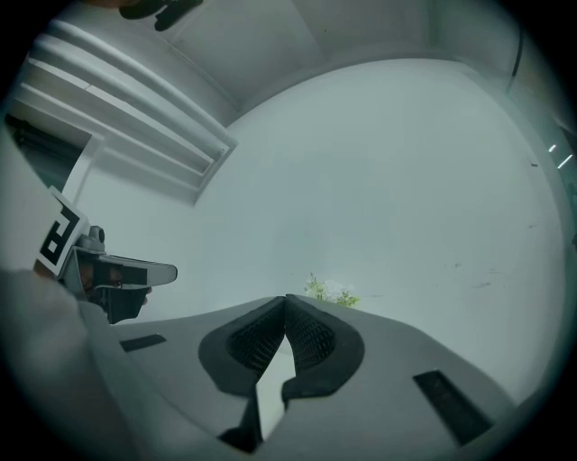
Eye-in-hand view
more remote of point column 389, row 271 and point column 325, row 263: Point column 325, row 263
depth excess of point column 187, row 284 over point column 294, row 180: 226 millimetres
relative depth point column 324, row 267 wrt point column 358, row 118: -88 millimetres
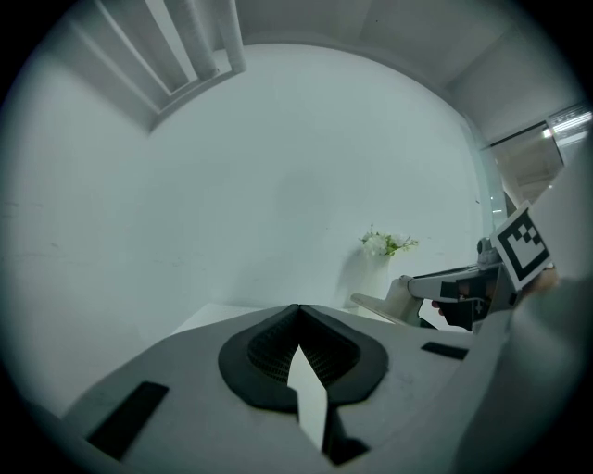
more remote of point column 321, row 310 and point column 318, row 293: Point column 318, row 293
